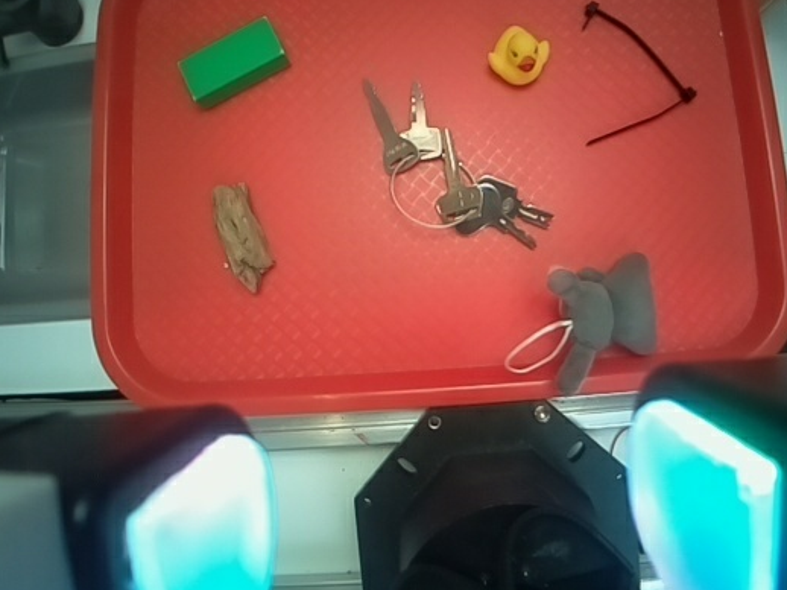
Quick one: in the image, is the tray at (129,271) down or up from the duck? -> Down.
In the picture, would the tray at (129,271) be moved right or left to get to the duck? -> Right.
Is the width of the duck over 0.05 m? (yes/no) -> No.
